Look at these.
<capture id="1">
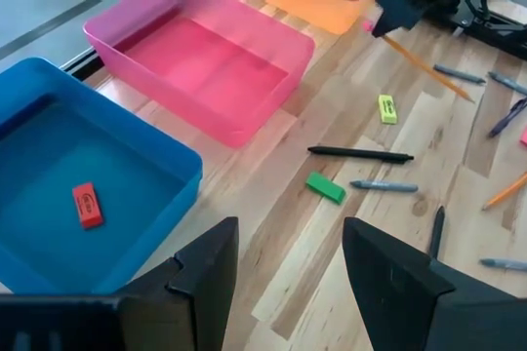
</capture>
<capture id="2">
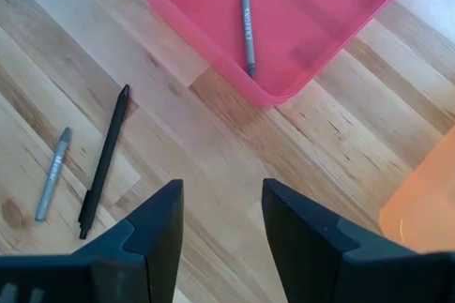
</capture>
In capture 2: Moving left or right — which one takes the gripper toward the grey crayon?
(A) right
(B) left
(B)
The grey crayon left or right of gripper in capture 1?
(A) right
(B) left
(A)
